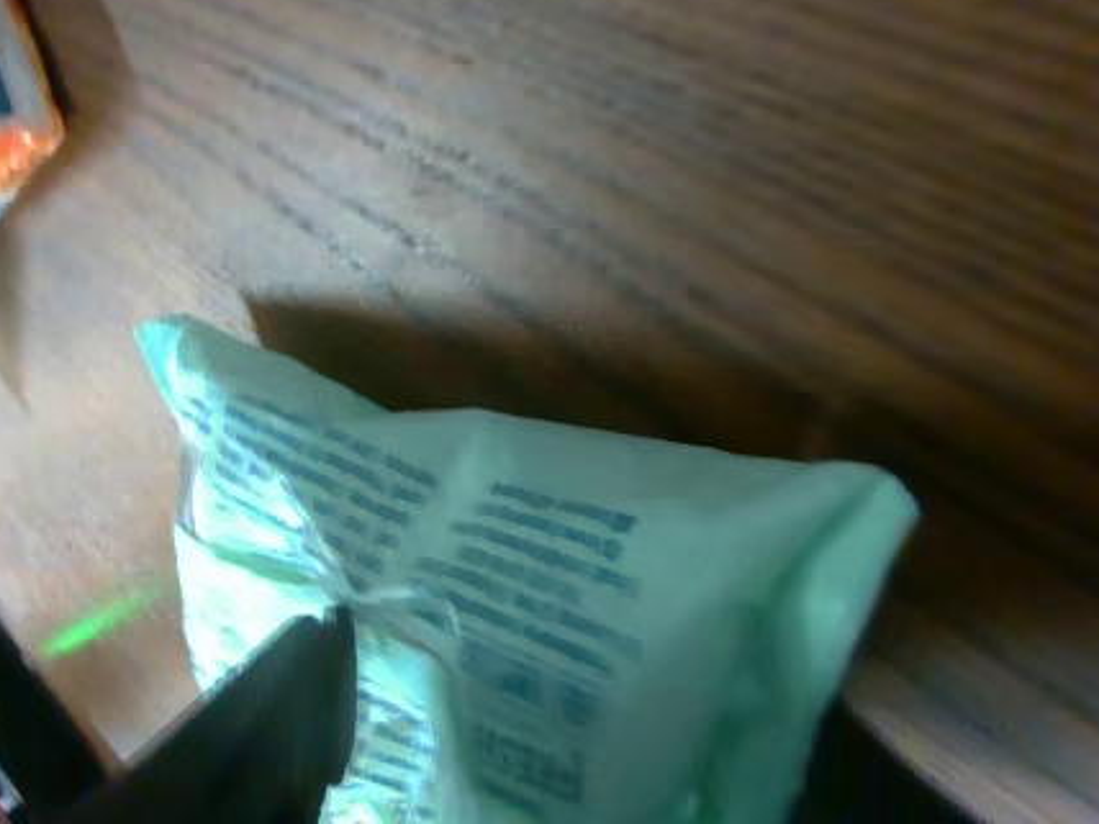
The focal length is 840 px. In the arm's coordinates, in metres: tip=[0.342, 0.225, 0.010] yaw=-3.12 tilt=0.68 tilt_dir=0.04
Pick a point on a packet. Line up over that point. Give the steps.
Packet: at (607, 589)
Going straight down, the gripper lands at: (514, 665)
Offset right in the image ~ 0.014 m
Offset up in the image ~ 0.023 m
Image right, in the arm's axes = (cos(yaw), sin(yaw)) = (cos(-3.12), sin(-3.12)) = (-1.000, -0.022)
Image up, in the arm's axes = (-sin(yaw), cos(yaw)) = (0.022, -1.000)
Move = offset right * image right + offset up * image up = 0.014 * (-1.000, -0.022) + 0.023 * (0.022, -1.000) = (-0.013, -0.023) m
Target = tip + move = (0.342, 0.225) + (-0.013, -0.023) = (0.329, 0.202) m
Distance to move = sqrt((-0.013)**2 + (-0.023)**2) = 0.026 m
Lined up before moving (within 0.02 m)? 0.026 >= 0.02, so no
